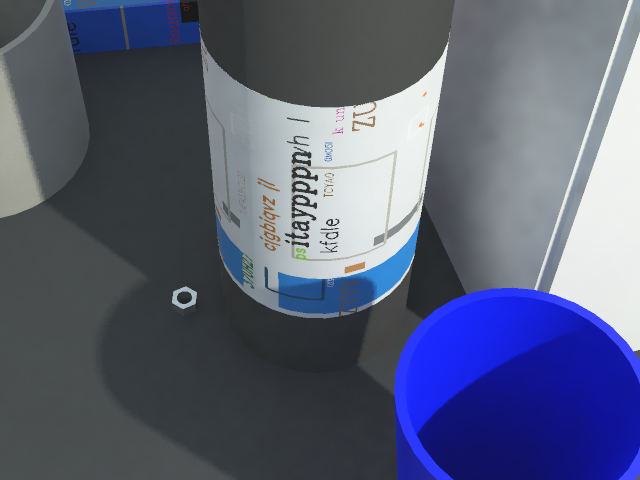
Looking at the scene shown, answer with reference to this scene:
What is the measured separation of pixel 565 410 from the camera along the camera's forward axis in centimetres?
34.1

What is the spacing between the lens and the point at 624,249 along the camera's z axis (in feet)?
1.196

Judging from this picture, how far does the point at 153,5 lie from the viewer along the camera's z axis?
51.0cm

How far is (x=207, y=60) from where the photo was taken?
0.321 meters

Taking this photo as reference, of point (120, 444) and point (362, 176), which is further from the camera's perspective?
point (120, 444)

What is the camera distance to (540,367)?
33.7 cm

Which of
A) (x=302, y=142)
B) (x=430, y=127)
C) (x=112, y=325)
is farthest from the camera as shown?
(x=112, y=325)

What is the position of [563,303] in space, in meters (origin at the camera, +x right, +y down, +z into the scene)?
(0.071, 0.019, 0.315)

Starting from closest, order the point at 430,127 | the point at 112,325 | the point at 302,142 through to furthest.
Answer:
1. the point at 302,142
2. the point at 430,127
3. the point at 112,325

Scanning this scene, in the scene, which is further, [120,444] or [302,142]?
[120,444]

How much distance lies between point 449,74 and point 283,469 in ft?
0.527

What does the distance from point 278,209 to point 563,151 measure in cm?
9.1

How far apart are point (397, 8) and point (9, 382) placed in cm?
22.8

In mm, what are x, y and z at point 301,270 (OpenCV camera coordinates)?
(-6, 10, 369)

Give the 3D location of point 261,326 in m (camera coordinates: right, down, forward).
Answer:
(-0.022, 0.033, 0.408)

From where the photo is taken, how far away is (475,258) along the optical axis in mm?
427

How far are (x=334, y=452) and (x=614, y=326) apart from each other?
11.6cm

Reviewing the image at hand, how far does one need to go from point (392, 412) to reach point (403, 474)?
101 millimetres

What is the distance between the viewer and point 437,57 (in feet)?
1.030

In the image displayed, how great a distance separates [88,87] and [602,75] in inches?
11.44

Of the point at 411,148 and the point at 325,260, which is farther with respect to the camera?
the point at 325,260

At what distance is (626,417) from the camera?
12.13 inches

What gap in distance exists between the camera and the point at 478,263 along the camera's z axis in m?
0.425
